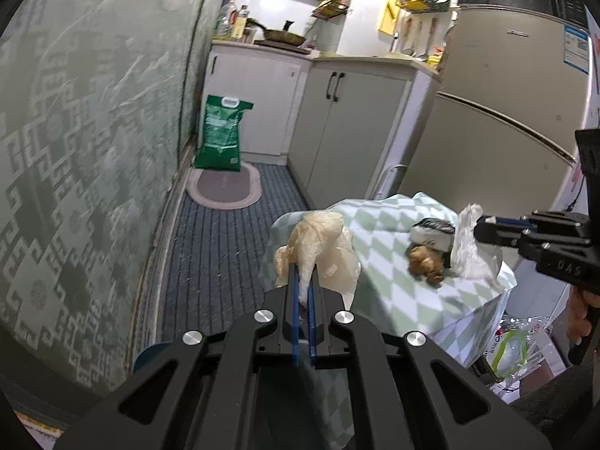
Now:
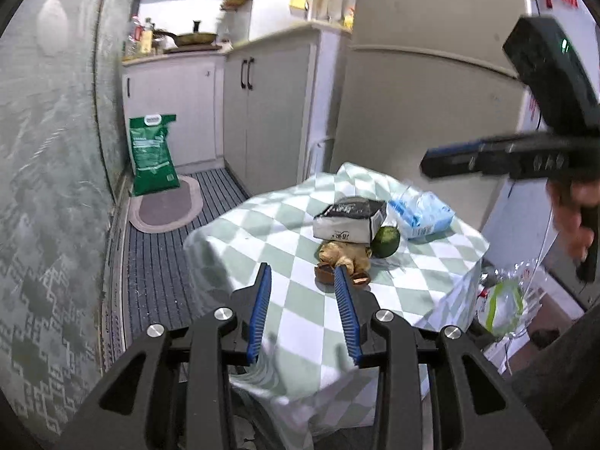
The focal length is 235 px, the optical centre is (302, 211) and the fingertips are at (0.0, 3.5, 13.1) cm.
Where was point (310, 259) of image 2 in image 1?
[402, 255]
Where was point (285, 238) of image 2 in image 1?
[385, 236]
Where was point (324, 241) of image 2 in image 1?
[414, 244]
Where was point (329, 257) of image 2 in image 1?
[418, 256]
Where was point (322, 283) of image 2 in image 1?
[412, 273]
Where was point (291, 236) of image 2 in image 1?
[388, 236]
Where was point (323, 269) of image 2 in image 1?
[414, 263]
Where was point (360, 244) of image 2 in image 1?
[440, 252]
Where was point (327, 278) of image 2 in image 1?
[417, 270]
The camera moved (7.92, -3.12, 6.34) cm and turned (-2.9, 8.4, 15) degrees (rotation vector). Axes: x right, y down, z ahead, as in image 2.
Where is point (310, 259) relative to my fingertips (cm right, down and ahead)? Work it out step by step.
Match in image 1: (402, 255)
Lens distortion: too large to triangulate
Depth by eye ~ 20.6 cm
Right of the camera = (x - centre x) * depth / focal length = (310 - 302) * 20.6 / 235 = 0.7 cm
Down from the camera = (y - centre y) * depth / focal length = (259 - 211) * 20.6 / 235 = 4.2 cm
Offset = (right, down, depth) - fingertips = (0.7, 4.2, 20.6) - (0.0, 3.5, 13.1) = (0.7, 0.7, 7.5) cm
Would the fingertips close on that exact spot? no
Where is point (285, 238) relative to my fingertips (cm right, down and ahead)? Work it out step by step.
Match in image 1: (385, 236)
Lens distortion: too large to triangulate
Depth by eye ~ 22.4 cm
Right of the camera = (x - centre x) * depth / focal length = (285 - 302) * 22.4 / 235 = -1.6 cm
Down from the camera = (y - centre y) * depth / focal length = (238 - 211) * 22.4 / 235 = 2.6 cm
Offset = (right, down, depth) - fingertips = (-1.6, 2.6, 22.4) - (0.0, 3.5, 13.1) = (-1.6, -0.9, 9.3) cm
Would the fingertips close on that exact spot? no
